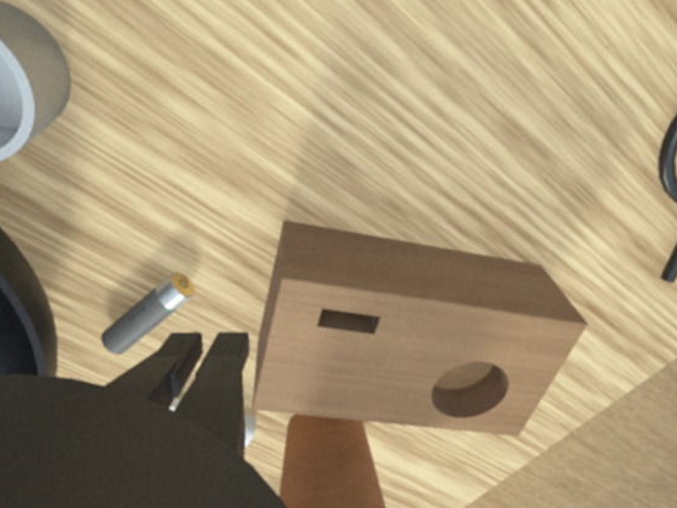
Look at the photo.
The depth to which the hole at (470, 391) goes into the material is 17mm.
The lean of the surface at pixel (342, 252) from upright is 0°.
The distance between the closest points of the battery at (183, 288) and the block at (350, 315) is 34mm.
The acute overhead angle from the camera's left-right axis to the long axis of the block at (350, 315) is 14°.
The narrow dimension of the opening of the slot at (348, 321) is 9mm.
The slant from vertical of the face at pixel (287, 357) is 90°.
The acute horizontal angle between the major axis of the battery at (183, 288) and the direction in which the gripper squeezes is 40°.
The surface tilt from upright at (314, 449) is 5°.
